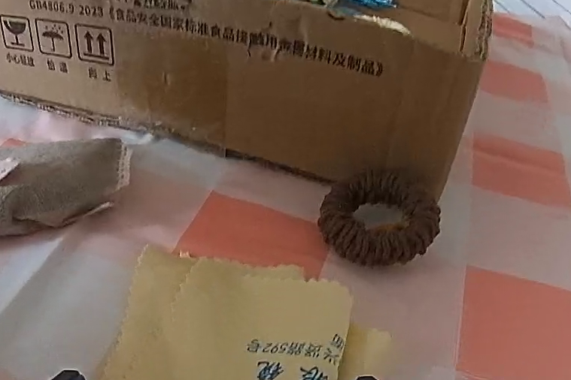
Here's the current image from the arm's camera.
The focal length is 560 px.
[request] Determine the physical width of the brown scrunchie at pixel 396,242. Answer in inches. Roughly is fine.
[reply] 2 inches
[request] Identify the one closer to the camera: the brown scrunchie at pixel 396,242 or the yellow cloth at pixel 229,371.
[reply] the yellow cloth
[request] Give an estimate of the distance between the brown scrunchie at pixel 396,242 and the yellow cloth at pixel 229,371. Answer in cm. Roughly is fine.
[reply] 8 centimeters
